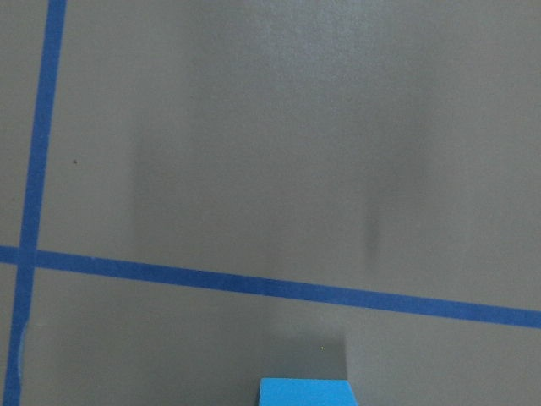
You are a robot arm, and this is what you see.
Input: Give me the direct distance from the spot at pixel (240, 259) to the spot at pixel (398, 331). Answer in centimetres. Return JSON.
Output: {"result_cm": 9.9}
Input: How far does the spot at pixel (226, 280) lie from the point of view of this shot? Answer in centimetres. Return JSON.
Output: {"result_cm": 22.2}
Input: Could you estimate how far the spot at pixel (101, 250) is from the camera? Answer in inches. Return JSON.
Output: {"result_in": 8.7}
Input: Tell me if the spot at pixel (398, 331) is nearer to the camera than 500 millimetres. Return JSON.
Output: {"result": true}
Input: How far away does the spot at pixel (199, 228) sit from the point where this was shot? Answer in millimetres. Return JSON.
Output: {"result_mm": 221}
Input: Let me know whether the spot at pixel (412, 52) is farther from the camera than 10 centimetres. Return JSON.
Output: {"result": true}
